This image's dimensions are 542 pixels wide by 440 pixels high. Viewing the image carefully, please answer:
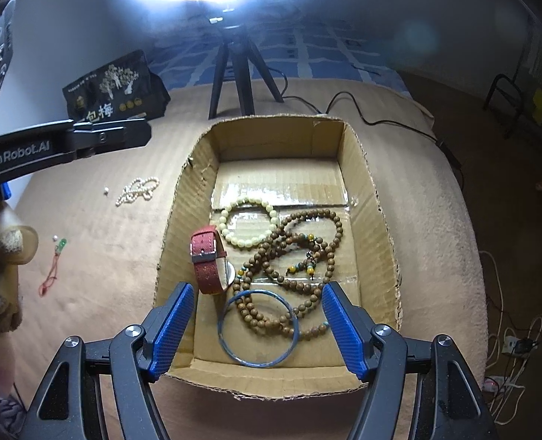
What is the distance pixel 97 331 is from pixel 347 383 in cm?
26.7

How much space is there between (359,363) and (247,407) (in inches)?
6.23

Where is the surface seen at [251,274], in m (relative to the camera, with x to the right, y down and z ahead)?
(-0.018, 0.051, 0.209)

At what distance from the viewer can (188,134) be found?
346 millimetres

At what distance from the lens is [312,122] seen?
0.806 ft

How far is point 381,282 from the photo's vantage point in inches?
6.39

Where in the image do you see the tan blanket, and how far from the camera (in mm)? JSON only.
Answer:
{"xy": [114, 275], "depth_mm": 226}

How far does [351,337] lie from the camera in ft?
0.244

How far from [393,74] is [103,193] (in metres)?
0.722

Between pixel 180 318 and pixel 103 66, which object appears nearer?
pixel 180 318

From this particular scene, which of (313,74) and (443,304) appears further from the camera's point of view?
(313,74)

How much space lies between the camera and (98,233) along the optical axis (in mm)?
259

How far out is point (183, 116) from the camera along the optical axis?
14.88 inches

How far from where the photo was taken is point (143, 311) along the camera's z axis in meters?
0.203

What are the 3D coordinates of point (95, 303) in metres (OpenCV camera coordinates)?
(-0.216, 0.103, 0.207)

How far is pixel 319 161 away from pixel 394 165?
0.364ft

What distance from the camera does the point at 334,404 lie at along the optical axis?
0.492 ft

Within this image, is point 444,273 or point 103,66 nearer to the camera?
point 444,273
